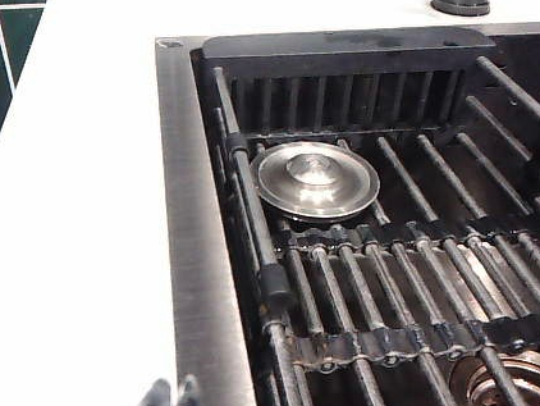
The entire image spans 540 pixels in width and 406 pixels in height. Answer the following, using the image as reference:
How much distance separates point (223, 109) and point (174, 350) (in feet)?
0.64

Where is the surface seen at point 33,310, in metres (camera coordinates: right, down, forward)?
(-0.087, 0.039, 0.211)

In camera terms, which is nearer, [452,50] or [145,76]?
[145,76]

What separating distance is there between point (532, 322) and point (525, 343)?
1.6cm

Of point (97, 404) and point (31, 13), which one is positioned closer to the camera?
point (97, 404)

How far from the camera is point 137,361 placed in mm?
195

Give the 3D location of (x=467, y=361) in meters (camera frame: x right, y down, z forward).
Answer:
(0.096, 0.077, 0.297)

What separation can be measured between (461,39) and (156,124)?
0.790ft

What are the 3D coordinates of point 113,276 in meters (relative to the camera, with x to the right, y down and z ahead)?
(-0.062, 0.029, 0.227)

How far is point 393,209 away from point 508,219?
69 mm

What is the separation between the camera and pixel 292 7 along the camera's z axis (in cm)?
49.6

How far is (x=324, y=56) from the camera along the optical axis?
1.325 feet

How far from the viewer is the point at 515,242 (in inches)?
14.72

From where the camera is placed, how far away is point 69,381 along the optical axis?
0.19 meters

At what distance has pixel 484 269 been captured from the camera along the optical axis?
356mm

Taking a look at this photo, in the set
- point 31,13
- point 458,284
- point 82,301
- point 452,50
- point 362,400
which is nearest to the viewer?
point 82,301

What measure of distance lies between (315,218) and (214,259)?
13.3cm

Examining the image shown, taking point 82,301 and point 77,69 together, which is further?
point 77,69

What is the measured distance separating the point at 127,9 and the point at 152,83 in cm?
14.8

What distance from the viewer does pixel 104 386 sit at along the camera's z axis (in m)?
0.19

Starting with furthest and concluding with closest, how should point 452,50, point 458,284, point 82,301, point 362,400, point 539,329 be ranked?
point 452,50, point 458,284, point 539,329, point 362,400, point 82,301

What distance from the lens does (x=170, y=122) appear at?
32.0 centimetres

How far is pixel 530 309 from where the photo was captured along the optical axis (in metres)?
0.33
